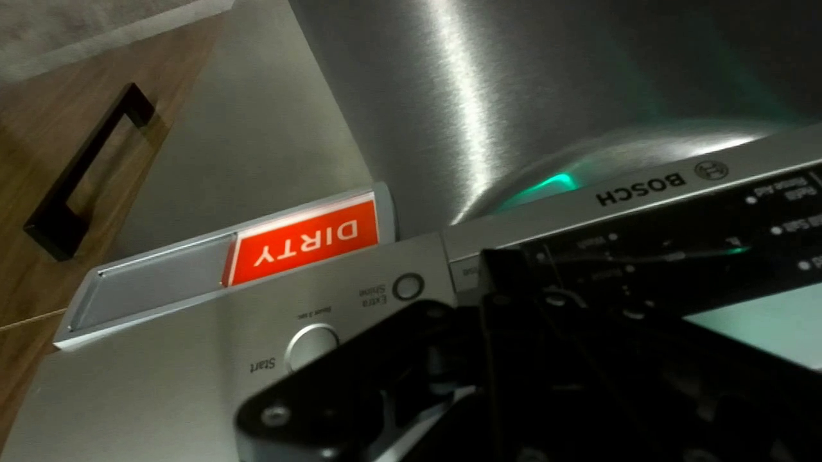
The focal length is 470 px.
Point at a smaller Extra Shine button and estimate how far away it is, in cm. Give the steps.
Position in the image: (408, 287)
Edge pixels: (392, 286), (424, 286)
Span in the image = 424 - 392 = 32 px
Actual span ≈ 1.3 cm
Distance = focal length · actual span / span in the image = 470 · 1.3 / 32 = 19.1 cm
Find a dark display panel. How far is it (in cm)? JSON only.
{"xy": [700, 250], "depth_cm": 16.9}
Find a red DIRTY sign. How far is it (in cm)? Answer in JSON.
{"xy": [305, 242], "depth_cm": 23.7}
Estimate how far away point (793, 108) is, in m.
0.225
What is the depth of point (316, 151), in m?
0.309
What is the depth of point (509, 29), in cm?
36.4
